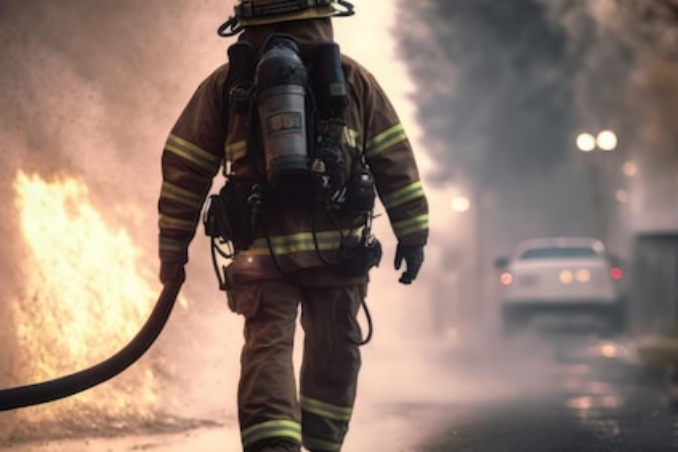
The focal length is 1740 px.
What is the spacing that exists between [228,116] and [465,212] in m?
47.8

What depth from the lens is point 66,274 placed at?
9947 mm

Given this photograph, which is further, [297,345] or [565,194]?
[565,194]

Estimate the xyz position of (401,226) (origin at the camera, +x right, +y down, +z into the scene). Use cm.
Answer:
(26, 0, 716)

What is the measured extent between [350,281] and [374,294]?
20.7ft

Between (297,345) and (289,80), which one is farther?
(297,345)

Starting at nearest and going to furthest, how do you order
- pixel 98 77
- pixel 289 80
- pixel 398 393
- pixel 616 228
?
pixel 289 80 < pixel 98 77 < pixel 398 393 < pixel 616 228

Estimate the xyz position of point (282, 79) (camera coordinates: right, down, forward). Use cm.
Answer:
(-21, -55, 653)

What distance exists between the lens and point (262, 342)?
22.4ft

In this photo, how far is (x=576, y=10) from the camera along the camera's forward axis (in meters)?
43.6

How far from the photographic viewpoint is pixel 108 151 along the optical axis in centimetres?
1091

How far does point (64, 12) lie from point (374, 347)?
1007cm

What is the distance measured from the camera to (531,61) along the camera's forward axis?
142 feet

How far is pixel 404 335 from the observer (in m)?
31.5

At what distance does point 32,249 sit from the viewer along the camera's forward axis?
1008 cm

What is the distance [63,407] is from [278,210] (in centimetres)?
281

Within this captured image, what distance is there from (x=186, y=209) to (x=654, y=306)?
24.0 metres

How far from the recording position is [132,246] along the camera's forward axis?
10331 millimetres

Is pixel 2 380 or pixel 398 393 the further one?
pixel 398 393

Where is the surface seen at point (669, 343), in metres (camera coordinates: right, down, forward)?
(4.13, 1.48, 21.82)

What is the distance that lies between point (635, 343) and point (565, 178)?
43.0 meters

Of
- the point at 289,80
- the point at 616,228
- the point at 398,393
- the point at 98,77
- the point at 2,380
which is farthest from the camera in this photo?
the point at 616,228

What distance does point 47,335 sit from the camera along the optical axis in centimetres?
967
